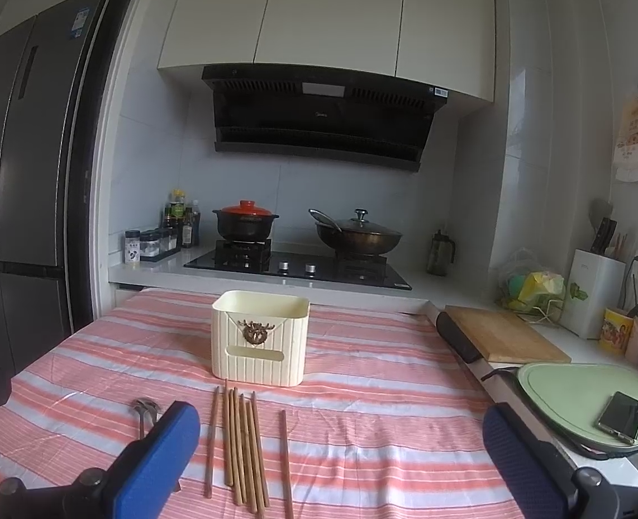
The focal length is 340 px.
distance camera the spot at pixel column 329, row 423 Around 45.7 cm
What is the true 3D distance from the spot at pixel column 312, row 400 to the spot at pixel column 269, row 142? Around 114.2 cm
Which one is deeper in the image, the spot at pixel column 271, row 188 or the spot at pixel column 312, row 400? The spot at pixel column 271, row 188
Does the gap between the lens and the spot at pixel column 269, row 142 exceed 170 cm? Nope
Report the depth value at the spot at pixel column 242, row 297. Around 64.3 cm
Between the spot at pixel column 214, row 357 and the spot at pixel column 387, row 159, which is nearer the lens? The spot at pixel column 214, row 357
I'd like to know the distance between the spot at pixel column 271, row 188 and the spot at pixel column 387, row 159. Around 52.1 cm
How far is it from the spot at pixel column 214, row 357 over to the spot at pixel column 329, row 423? Around 22.5 cm
